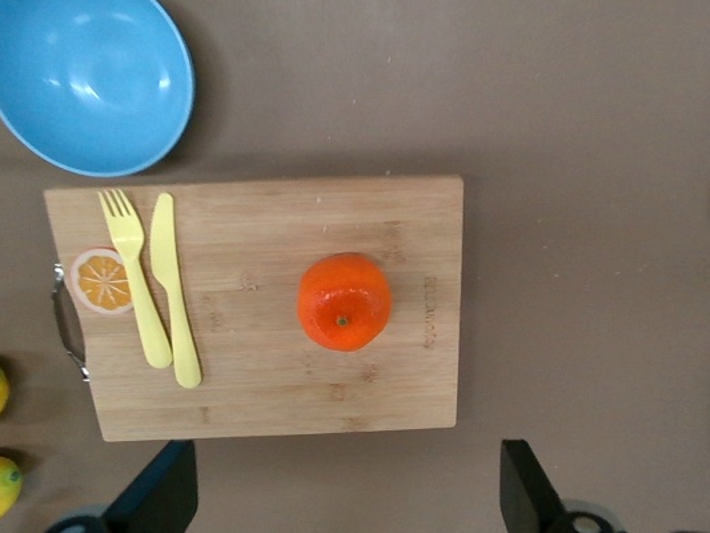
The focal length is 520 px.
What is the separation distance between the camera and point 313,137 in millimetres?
409

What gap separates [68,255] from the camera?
1.406 ft

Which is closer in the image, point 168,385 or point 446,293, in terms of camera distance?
point 446,293

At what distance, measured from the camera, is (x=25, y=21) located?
0.349 meters

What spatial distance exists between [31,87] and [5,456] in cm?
35.7

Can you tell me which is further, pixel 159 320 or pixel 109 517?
pixel 159 320

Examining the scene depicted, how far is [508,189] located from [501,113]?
62mm

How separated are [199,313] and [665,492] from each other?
50.9 centimetres

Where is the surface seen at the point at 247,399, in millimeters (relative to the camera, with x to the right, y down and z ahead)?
(-97, 120, 476)

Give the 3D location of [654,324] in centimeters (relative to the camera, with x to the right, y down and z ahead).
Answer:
(27.9, 5.4, 46.4)

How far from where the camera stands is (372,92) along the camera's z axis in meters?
0.397

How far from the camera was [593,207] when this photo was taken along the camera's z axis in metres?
0.427

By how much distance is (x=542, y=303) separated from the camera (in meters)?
0.457

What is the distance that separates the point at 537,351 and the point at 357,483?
0.734ft

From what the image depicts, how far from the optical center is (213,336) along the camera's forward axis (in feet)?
1.490

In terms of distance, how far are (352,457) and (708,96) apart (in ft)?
1.475

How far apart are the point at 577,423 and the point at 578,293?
0.140 metres

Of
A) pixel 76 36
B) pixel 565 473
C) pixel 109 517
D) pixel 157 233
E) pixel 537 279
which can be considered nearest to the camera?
pixel 109 517

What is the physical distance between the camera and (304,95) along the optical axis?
0.398 meters

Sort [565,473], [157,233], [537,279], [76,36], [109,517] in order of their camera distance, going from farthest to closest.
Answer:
[565,473] > [537,279] > [157,233] > [76,36] > [109,517]

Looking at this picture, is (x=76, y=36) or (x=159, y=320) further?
(x=159, y=320)

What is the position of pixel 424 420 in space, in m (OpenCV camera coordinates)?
(0.065, 0.144, 0.483)

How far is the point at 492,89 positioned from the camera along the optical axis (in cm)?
39.5
